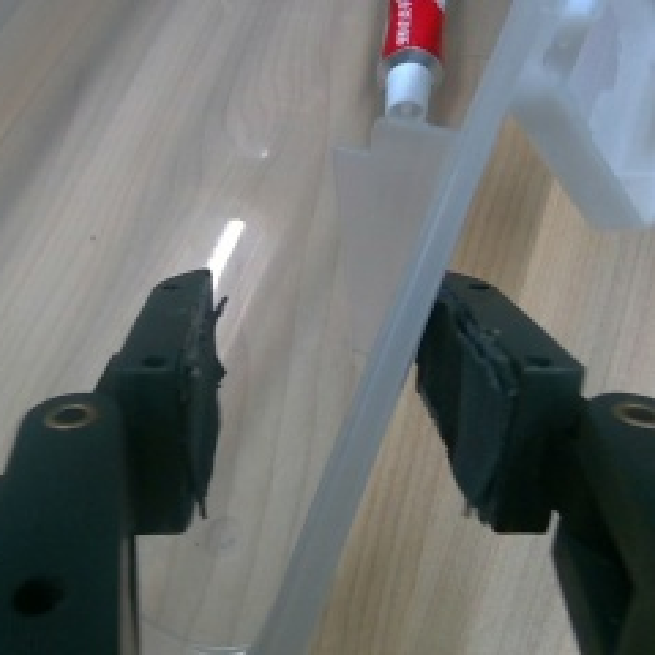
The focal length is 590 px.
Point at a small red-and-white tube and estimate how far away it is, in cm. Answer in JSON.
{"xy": [410, 66], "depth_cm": 19.3}
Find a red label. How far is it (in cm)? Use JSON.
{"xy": [413, 31], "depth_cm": 19.4}
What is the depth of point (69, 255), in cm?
20.6
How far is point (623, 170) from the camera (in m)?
0.122
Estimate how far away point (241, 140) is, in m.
0.214
